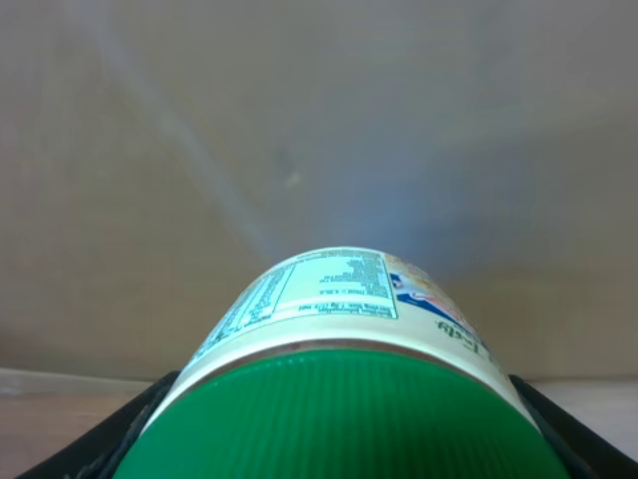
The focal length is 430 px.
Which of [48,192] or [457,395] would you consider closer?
[457,395]

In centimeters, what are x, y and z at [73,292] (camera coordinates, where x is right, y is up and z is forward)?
(-16.9, -3.6, 31.1)

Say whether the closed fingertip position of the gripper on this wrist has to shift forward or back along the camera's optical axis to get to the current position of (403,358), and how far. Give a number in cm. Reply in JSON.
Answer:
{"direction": "back", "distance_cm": 2.7}

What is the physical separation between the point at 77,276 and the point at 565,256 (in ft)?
0.950

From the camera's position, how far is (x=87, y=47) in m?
0.165

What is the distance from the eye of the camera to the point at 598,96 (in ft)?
0.452

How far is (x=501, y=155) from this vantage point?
162mm

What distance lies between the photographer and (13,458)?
1.536 ft

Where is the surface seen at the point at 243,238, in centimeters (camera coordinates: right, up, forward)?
(-3.9, 0.0, 22.9)

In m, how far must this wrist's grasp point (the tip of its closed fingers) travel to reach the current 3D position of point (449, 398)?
0.035

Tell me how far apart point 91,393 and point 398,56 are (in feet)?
1.607

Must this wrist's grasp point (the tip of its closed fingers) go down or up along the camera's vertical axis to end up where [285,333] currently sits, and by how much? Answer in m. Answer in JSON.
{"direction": "up", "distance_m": 0.018}

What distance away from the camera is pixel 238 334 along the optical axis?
0.083 meters

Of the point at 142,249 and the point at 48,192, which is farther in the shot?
the point at 142,249

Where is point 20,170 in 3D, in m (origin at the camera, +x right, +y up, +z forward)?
(-0.147, 0.034, 0.223)

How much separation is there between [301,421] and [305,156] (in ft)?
0.437

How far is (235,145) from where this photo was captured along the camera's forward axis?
18.4 cm

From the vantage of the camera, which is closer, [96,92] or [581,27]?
[581,27]

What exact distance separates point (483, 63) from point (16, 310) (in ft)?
1.246

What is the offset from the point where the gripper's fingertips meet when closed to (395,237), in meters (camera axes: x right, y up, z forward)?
(0.030, 0.035, 0.111)

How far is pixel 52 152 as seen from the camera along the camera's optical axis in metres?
0.208

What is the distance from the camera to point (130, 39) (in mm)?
159

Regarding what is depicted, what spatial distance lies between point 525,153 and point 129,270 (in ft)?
0.764

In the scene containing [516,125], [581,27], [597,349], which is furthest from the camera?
[597,349]

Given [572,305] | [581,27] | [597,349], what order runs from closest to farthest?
[581,27], [572,305], [597,349]

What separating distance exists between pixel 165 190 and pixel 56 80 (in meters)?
0.061

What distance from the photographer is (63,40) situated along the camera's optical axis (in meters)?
0.164
